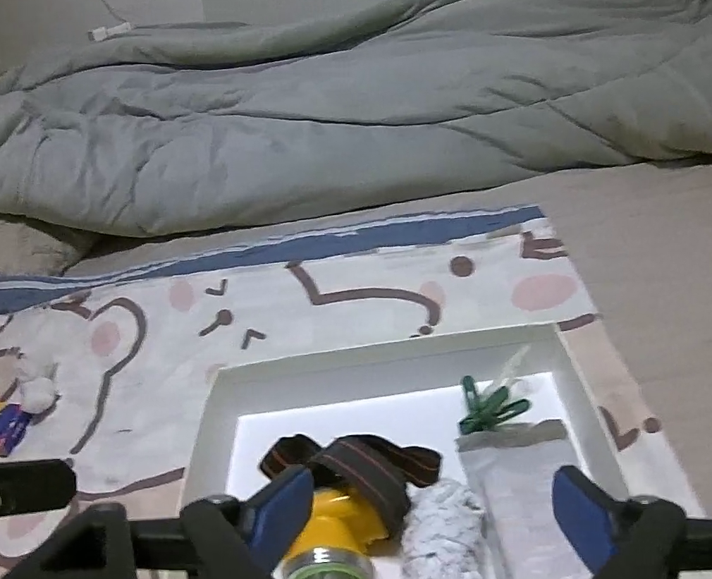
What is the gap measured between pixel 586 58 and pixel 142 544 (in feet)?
2.709

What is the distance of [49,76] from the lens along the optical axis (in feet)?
2.811

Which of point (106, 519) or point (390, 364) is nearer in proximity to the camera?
point (106, 519)

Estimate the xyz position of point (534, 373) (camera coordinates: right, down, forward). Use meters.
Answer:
(0.142, 0.066, 0.400)

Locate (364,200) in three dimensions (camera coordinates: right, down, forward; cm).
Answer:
(1.0, -12.2, 71.5)

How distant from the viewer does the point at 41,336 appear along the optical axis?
0.577m

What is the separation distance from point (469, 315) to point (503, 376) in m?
0.098

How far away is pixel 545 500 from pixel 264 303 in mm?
344

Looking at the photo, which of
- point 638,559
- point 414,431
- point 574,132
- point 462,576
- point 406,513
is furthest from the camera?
point 574,132

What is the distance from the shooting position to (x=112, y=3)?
3.487 feet

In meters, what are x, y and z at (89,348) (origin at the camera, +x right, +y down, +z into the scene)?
(-0.304, 0.058, 0.539)

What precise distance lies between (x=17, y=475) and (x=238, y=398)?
0.891 ft

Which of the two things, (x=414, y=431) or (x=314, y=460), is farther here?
(x=414, y=431)

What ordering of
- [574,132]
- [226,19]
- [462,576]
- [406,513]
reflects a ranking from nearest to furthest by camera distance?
[462,576] < [406,513] < [574,132] < [226,19]

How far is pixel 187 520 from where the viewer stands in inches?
3.35

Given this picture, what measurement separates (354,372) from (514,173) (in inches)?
17.33

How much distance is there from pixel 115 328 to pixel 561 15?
892mm

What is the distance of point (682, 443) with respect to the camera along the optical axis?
1.071 ft

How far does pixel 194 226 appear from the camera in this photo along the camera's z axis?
2.446 ft

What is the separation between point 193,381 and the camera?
1.572 feet

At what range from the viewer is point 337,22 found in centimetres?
92.4

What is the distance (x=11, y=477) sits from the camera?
14.7cm

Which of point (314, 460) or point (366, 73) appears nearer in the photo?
point (314, 460)
